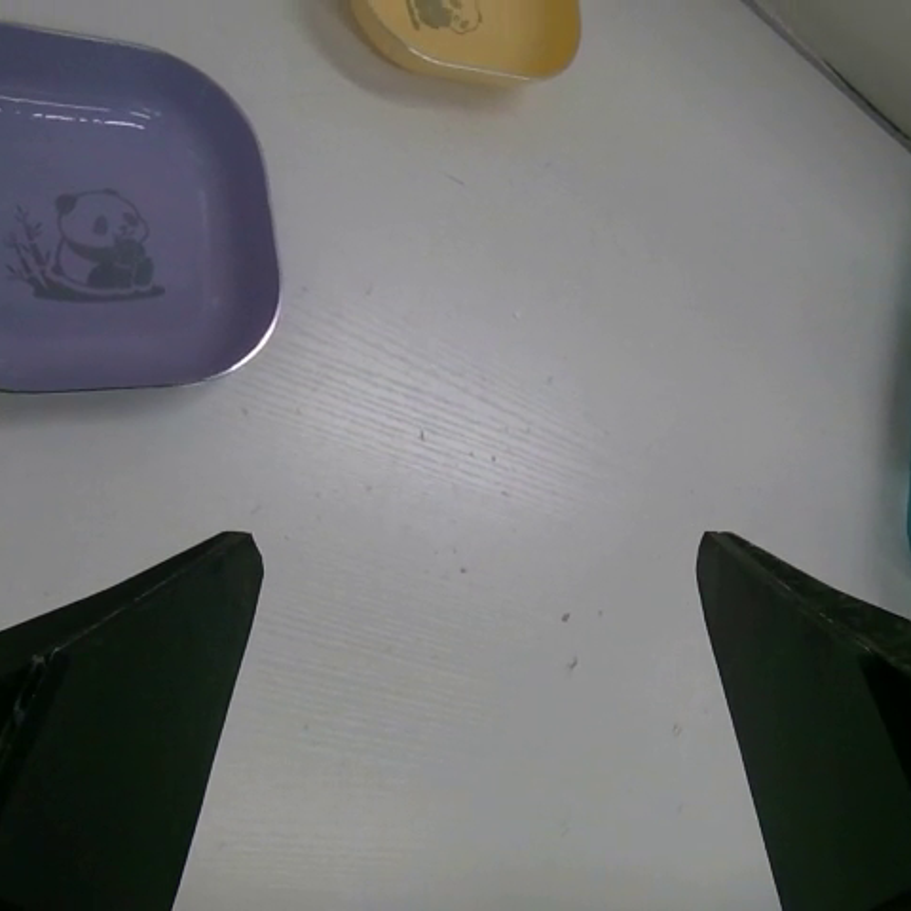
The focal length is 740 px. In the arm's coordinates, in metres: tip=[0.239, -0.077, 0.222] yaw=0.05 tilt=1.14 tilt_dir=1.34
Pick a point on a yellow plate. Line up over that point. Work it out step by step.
Yellow plate: at (501, 42)
Where the gripper would land: (249, 574)
Error right in the picture ≈ 0.123 m
Error up in the picture ≈ 0.306 m
Picture right, in the arm's axes = (cos(yaw), sin(yaw)) = (cos(0.05), sin(0.05)) = (0.999, 0.050)
Picture up, in the arm's axes = (-sin(yaw), cos(yaw)) = (-0.050, 0.999)
Move = error right * picture right + error up * picture up = 0.123 * (0.999, 0.050) + 0.306 * (-0.050, 0.999) = (0.108, 0.312) m
Target = tip + move = (0.239, -0.077) + (0.108, 0.312) = (0.347, 0.235) m
Distance to move = sqrt(0.108^2 + 0.312^2) = 0.330 m
Already lined up (within 0.02 m)? 0.330 >= 0.02, so no
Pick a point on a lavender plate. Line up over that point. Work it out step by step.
Lavender plate: at (84, 238)
Where the gripper would land: (249, 574)
Error right in the picture ≈ -0.075 m
Error up in the picture ≈ 0.139 m
Picture right, in the arm's axes = (cos(yaw), sin(yaw)) = (cos(0.05), sin(0.05)) = (0.999, 0.050)
Picture up, in the arm's axes = (-sin(yaw), cos(yaw)) = (-0.050, 0.999)
Move = error right * picture right + error up * picture up = -0.075 * (0.999, 0.050) + 0.139 * (-0.050, 0.999) = (-0.082, 0.135) m
Target = tip + move = (0.239, -0.077) + (-0.082, 0.135) = (0.157, 0.058) m
Distance to move = sqrt((-0.082)^2 + 0.135^2) = 0.158 m
Already lined up (within 0.02 m)? 0.158 >= 0.02, so no
